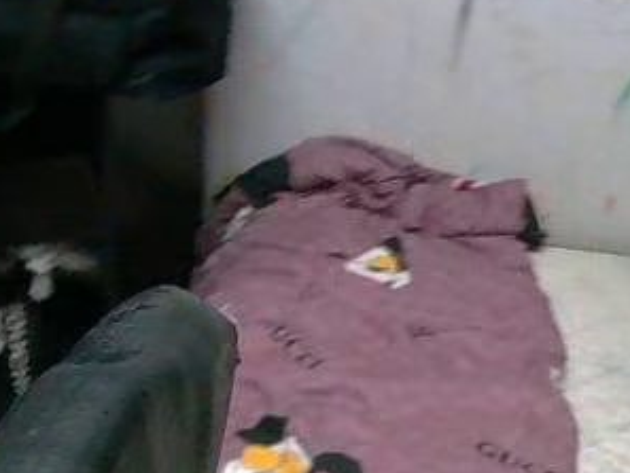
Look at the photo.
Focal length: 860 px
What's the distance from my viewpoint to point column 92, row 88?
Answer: Roughly 1.060 m.
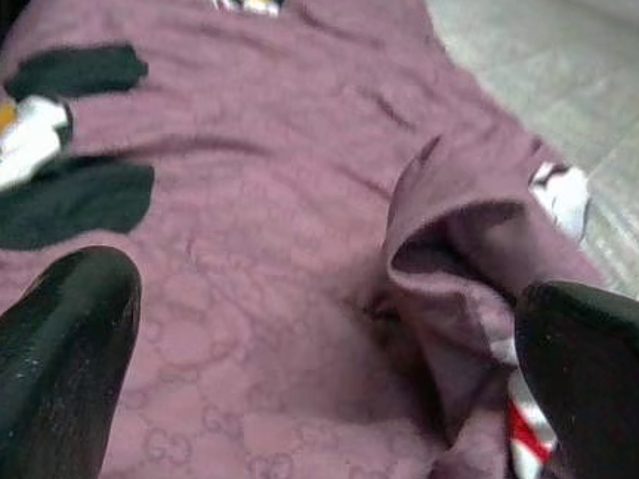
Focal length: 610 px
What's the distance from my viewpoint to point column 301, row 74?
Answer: Roughly 0.523 m.
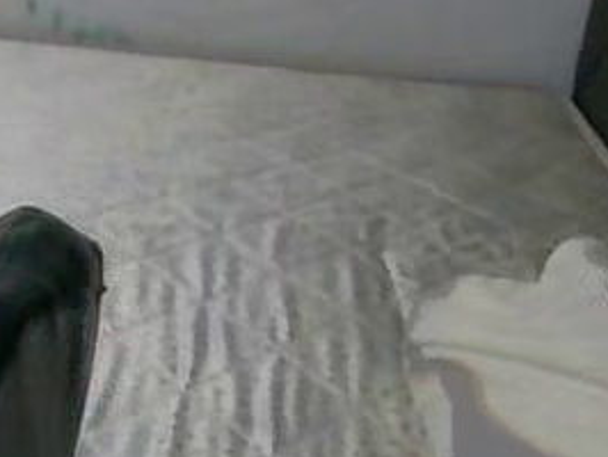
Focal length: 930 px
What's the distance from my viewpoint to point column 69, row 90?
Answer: Roughly 1.284 m.
